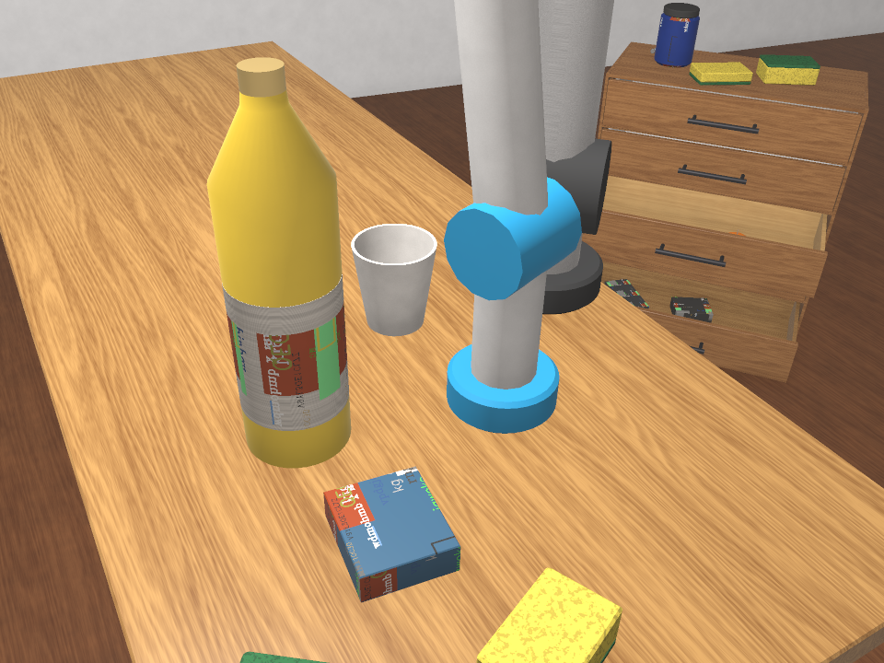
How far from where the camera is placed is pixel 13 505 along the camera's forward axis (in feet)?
4.953

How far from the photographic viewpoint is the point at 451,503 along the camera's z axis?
0.650 metres

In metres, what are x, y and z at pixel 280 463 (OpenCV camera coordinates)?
(-0.130, 0.106, 0.677)

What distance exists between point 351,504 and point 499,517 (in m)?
0.114

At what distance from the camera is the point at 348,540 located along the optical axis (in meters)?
0.584

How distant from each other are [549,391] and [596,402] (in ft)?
0.209

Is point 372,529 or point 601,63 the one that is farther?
point 601,63

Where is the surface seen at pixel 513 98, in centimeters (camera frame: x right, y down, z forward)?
(4.9, -16.1, 58.0)

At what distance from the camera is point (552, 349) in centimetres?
81.8

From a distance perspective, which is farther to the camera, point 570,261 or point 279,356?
point 570,261

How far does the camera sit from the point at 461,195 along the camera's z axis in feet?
3.583

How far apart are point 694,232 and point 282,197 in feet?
4.372

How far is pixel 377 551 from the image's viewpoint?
57.7 cm

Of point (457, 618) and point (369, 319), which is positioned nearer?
point (457, 618)

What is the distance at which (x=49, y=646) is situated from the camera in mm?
1277

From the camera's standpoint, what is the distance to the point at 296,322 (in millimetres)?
600

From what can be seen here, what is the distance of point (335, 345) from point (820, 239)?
1.429m
